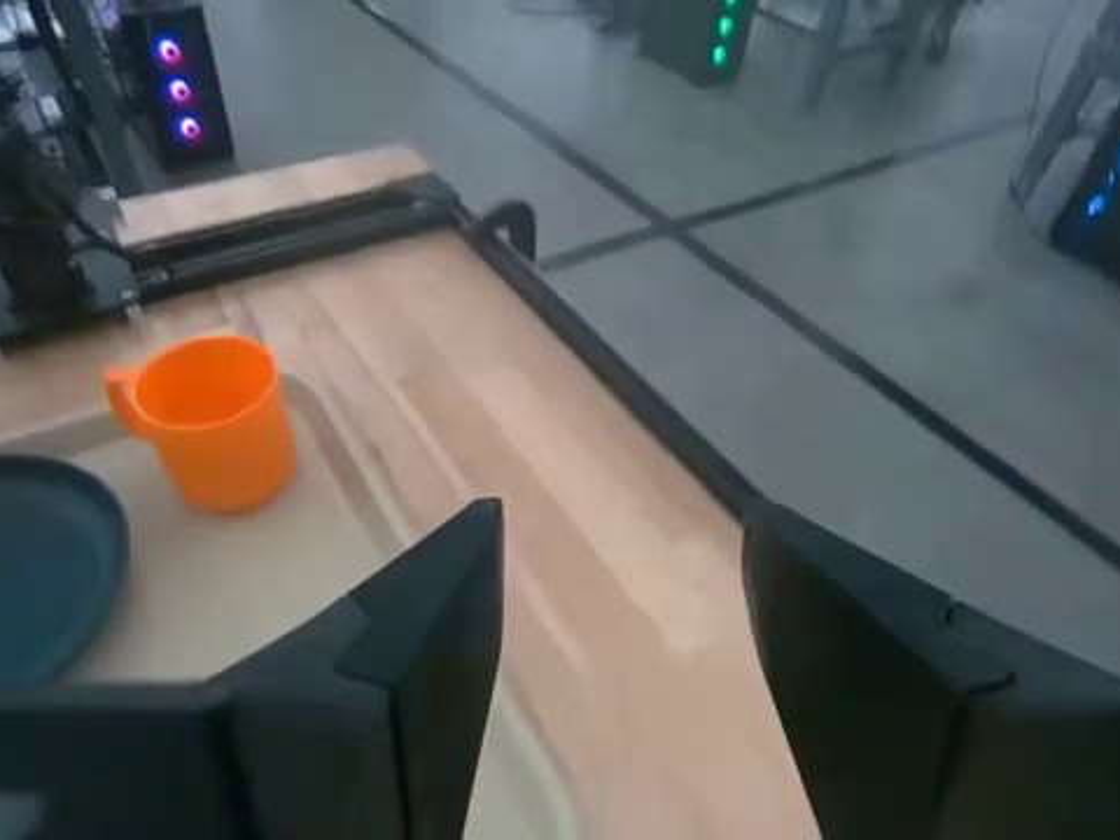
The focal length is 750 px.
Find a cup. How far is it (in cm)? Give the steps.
Position in the image: (197, 400)
Opposite edges: (177, 343), (240, 509)
Apparent span = √((240 - 177)² + (509 - 343)²) = 178 px
Physical span ≈ 11.5 cm
Distance from the camera = focal length × physical span / apparent span = 750 × 11.5 / 178 = 48.5 cm
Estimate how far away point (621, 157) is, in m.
2.97
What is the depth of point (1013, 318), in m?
2.40
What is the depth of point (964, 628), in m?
0.07
